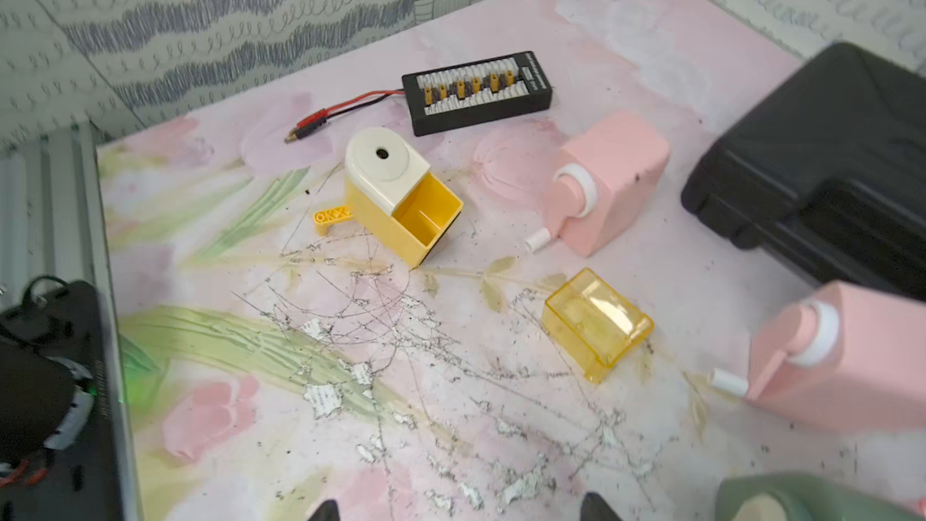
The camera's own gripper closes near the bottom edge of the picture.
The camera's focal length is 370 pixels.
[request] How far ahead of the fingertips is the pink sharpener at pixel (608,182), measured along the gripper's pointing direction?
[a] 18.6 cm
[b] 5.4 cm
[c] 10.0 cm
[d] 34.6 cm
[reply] [a]
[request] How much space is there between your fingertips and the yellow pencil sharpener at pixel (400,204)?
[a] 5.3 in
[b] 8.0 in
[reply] [b]
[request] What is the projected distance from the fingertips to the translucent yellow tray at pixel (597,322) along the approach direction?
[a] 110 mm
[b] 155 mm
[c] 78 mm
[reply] [b]
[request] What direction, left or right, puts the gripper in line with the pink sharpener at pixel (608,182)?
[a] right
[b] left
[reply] [a]
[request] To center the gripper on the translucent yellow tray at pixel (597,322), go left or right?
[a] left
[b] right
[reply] [b]
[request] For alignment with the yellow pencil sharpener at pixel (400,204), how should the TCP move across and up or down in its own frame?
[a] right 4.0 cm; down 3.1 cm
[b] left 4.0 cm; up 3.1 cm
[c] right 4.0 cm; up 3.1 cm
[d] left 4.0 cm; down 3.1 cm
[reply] [b]
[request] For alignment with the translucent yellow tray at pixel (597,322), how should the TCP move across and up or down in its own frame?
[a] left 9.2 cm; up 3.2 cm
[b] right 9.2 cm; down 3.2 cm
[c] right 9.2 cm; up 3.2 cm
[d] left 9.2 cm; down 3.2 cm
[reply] [b]
